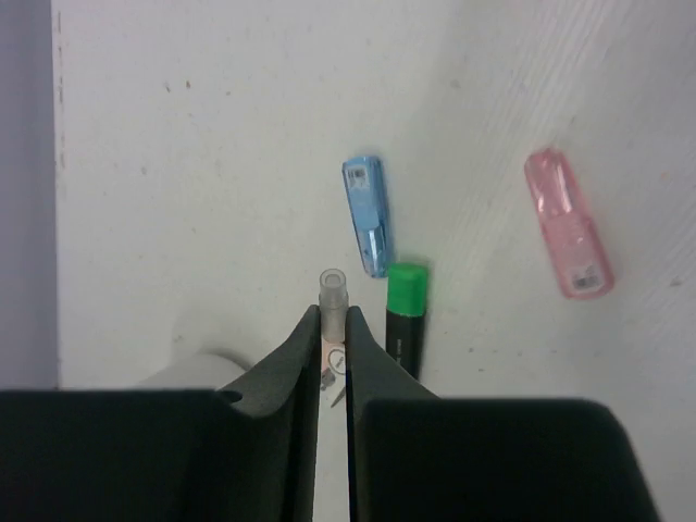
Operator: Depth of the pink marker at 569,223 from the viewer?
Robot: 22.6 centimeters
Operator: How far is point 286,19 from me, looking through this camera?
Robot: 29.4 centimeters
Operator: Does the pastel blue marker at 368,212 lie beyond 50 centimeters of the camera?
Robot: no
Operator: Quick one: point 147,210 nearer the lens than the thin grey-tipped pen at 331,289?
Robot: no
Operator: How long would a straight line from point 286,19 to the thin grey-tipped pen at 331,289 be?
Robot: 24.3 centimeters
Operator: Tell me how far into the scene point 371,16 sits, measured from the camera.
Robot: 26.3 centimeters
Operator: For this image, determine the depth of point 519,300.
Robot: 26.3 centimeters
